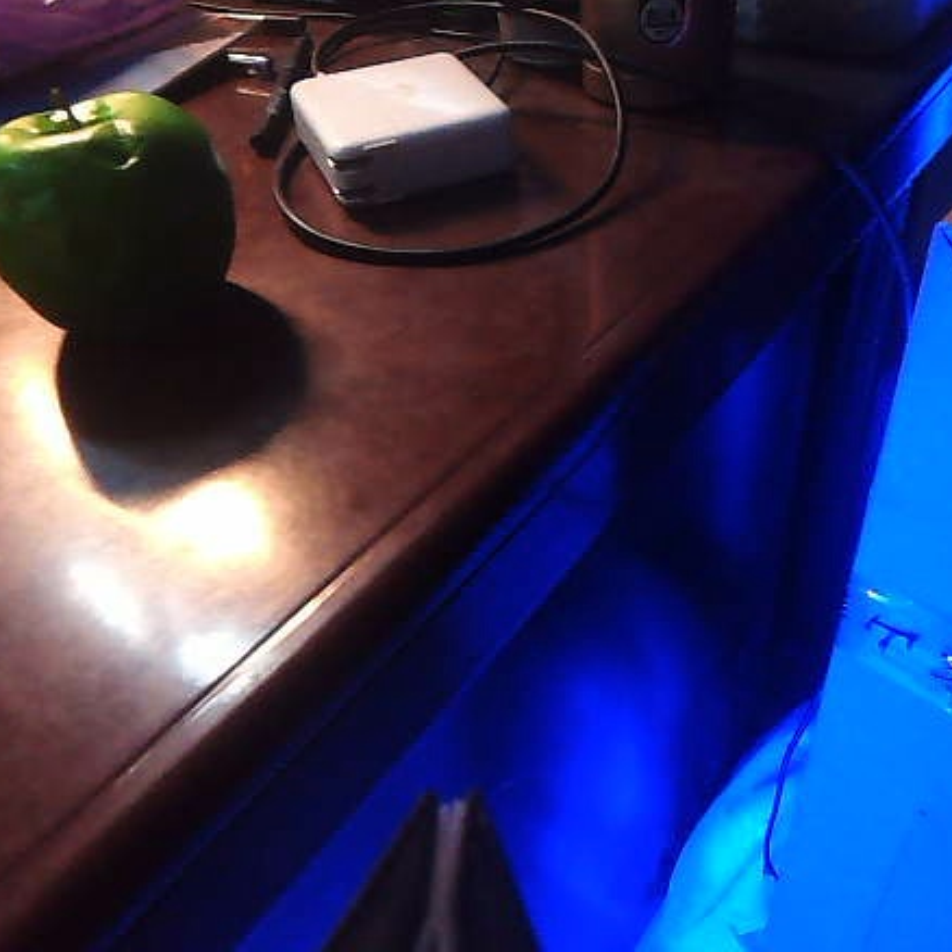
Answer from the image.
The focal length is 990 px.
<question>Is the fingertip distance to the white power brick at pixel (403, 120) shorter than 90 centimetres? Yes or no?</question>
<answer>yes</answer>
